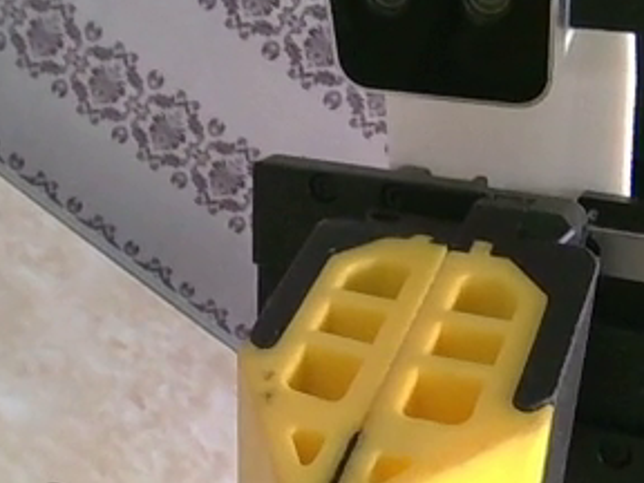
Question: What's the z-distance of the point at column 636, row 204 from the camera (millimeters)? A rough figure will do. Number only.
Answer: 174

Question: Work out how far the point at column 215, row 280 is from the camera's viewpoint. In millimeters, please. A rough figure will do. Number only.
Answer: 753

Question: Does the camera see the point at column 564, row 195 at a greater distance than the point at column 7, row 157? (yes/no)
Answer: no

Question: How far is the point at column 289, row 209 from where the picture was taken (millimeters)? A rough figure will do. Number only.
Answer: 189

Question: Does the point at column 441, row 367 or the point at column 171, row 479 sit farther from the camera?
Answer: point at column 171, row 479

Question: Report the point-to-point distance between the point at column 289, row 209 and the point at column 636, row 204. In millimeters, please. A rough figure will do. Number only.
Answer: 71

